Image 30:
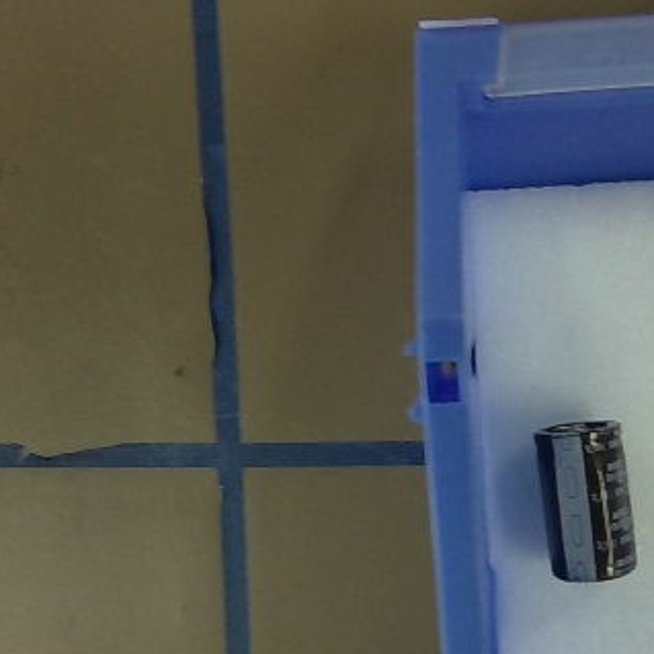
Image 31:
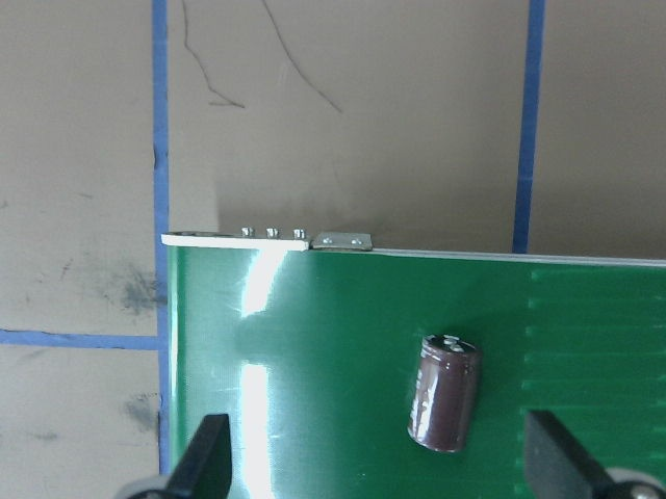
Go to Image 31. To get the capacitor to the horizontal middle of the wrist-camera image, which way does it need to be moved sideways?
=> Left
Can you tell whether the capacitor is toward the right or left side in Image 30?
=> Right
